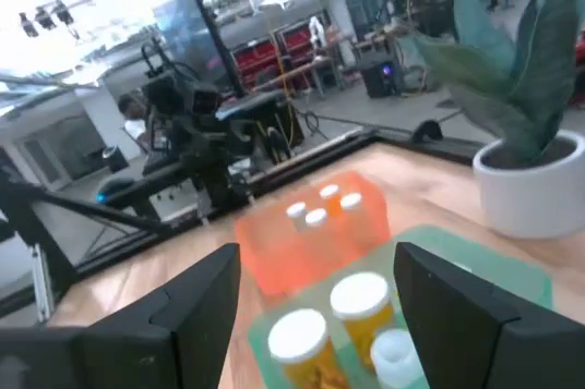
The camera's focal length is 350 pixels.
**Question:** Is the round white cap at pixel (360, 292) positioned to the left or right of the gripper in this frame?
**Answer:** right

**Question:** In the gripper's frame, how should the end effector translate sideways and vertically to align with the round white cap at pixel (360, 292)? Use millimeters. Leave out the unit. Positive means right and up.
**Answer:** (48, -103)

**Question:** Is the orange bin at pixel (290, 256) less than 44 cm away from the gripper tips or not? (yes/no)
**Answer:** Yes

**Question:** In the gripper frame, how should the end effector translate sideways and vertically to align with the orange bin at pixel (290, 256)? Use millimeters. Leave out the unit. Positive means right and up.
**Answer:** (-2, -149)

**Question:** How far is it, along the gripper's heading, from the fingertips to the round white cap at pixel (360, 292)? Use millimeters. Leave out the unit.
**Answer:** 128

